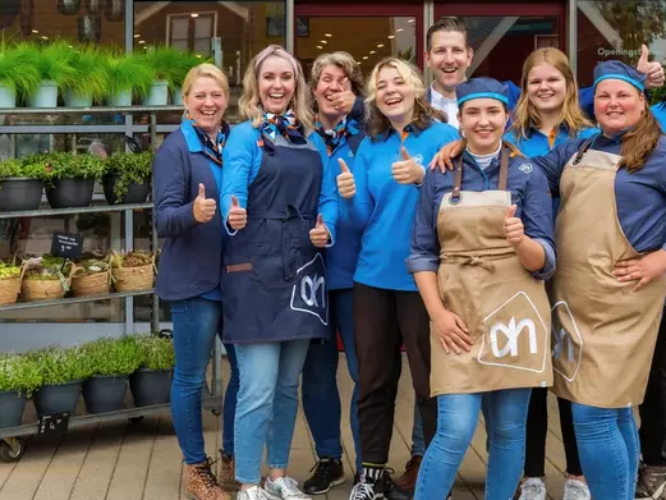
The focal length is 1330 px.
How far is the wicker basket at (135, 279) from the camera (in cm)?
646.1
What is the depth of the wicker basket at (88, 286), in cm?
633.2
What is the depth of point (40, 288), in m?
6.20
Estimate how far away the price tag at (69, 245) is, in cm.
621.9
